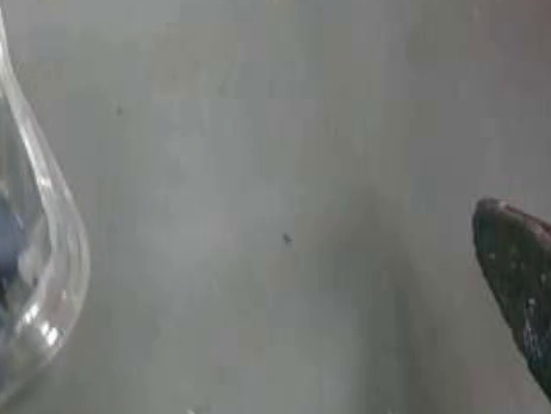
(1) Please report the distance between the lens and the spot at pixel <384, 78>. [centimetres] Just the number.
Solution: 19.0
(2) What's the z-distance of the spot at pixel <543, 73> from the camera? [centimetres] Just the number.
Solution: 19.8
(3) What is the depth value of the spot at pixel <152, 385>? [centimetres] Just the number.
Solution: 13.3
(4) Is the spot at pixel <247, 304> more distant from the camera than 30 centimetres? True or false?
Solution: false
